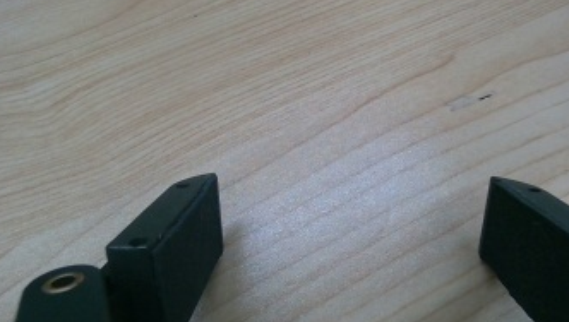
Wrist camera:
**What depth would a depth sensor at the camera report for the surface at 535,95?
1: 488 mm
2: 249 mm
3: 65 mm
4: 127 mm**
4

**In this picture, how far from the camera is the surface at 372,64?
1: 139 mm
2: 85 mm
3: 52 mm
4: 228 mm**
1

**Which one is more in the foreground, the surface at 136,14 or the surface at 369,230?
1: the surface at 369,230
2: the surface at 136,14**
1

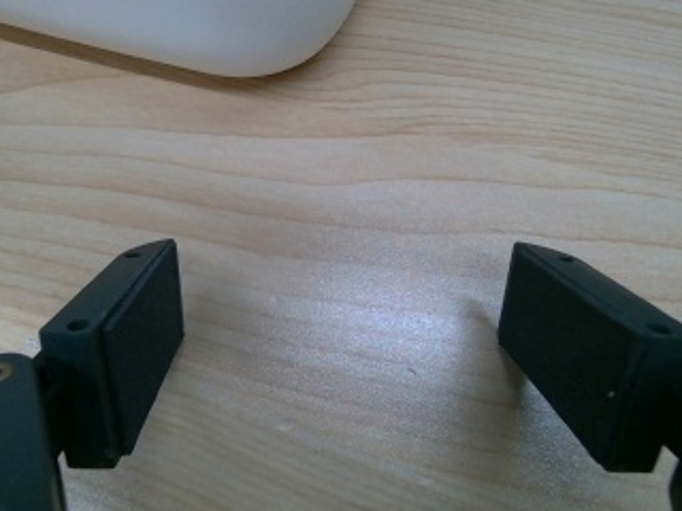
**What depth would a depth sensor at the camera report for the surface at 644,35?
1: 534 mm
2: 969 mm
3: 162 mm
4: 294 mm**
3

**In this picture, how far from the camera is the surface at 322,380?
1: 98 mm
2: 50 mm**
1

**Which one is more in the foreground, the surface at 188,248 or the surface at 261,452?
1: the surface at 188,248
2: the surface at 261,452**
2

